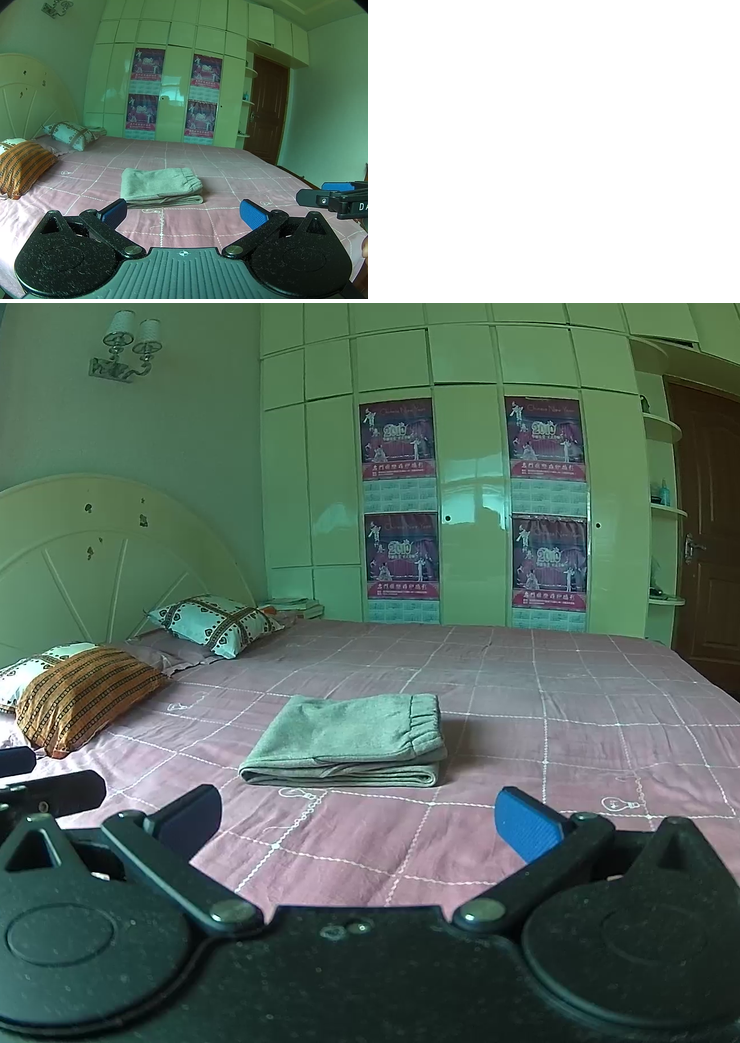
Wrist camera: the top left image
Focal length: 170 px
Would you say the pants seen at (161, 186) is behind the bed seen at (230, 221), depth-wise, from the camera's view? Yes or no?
Yes
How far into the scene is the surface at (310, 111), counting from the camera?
2.25m
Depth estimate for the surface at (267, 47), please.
2.03m
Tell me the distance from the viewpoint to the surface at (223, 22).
1.79m
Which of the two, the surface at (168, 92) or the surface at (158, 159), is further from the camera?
The surface at (168, 92)
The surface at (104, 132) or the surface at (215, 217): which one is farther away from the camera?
The surface at (104, 132)
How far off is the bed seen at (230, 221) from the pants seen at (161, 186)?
0.28m
